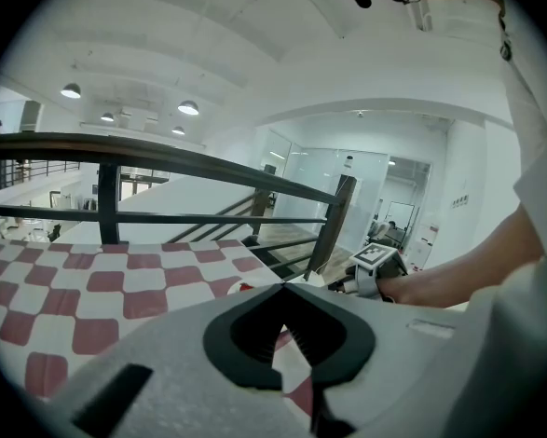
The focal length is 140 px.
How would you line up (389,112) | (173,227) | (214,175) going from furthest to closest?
(389,112)
(173,227)
(214,175)

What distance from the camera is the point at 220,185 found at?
205.1 cm

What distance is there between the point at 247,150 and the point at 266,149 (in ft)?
2.531

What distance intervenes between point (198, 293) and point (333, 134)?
4.476 metres

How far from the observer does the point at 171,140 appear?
4707mm

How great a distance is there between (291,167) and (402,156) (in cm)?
307.9

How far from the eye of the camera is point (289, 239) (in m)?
3.201

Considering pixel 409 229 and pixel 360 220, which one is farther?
pixel 409 229

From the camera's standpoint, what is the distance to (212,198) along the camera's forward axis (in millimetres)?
2017

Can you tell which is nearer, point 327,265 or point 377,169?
point 327,265

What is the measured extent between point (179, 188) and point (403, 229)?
21.401 ft

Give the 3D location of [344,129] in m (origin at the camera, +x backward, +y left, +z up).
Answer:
(-3.184, -1.910, 2.459)

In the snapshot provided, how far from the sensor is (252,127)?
297.9 centimetres

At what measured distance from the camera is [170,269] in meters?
0.301

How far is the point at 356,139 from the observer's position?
3001 mm

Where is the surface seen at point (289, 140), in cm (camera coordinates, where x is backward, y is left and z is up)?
(-393.8, -47.0, 240.6)

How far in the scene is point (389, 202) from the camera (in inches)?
197.80

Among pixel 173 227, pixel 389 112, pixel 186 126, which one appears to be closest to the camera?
pixel 173 227

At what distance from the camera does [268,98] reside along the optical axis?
2263 mm

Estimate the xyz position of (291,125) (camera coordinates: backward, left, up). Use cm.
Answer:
(-378.0, -51.9, 284.7)

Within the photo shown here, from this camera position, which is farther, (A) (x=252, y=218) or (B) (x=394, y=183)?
(B) (x=394, y=183)

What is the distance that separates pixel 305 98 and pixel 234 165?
2.046 meters

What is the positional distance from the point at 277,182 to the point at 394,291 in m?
0.657
